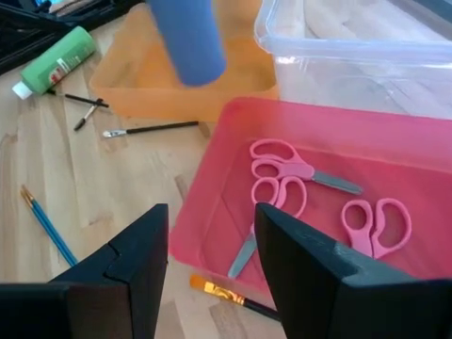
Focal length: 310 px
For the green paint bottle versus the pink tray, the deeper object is the green paint bottle.
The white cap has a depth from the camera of 52.7 centimetres.
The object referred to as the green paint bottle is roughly 16.1 centimetres long.
